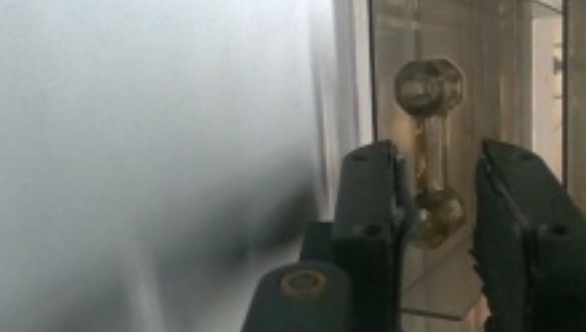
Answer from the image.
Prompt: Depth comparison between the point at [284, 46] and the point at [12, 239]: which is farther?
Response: The point at [284, 46]

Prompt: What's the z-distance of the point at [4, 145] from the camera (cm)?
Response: 6.6 cm

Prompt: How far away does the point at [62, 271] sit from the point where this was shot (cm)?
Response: 7.2 cm

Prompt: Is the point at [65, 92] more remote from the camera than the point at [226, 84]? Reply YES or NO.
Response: NO

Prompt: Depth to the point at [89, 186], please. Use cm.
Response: 7.4 cm

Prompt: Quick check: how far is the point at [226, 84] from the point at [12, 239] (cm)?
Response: 3.7 cm

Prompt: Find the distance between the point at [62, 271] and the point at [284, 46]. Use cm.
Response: 5.1 cm

